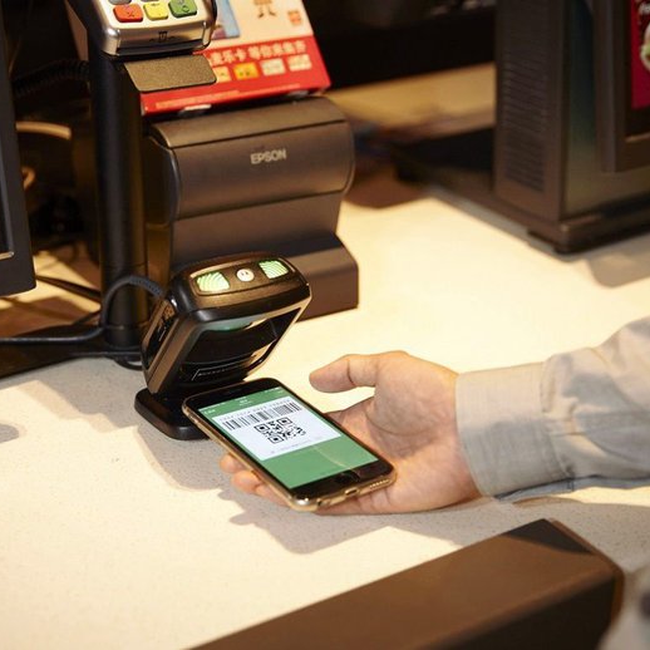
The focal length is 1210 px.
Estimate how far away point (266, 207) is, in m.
1.117
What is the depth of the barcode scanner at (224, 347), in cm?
96.5
